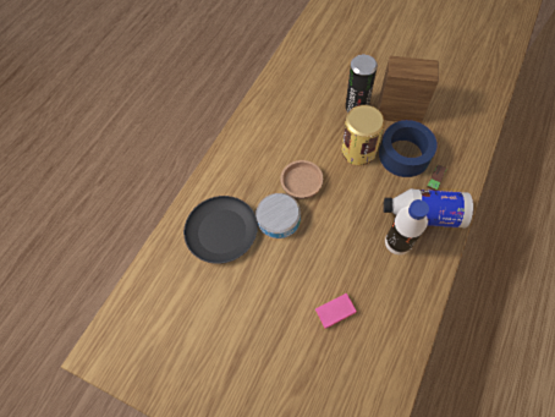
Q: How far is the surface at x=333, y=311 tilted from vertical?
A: 90°.
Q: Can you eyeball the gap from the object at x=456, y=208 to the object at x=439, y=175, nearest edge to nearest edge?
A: 27 millimeters.
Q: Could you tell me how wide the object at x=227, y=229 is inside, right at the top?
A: 136 millimeters.
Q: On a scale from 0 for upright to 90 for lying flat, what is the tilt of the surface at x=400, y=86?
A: 0°.
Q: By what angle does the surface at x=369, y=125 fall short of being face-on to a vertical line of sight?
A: 0°.
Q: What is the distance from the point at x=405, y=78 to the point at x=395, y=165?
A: 168 millimeters.
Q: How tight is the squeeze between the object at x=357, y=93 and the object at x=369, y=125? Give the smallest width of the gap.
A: 54 millimeters.
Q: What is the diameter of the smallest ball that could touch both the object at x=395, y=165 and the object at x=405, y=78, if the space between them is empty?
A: 30 millimeters.
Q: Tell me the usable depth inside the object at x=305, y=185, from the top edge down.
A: 14 millimeters.
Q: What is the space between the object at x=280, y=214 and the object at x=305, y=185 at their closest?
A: 8 millimeters.
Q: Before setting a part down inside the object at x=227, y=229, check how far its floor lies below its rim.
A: 15 millimeters.
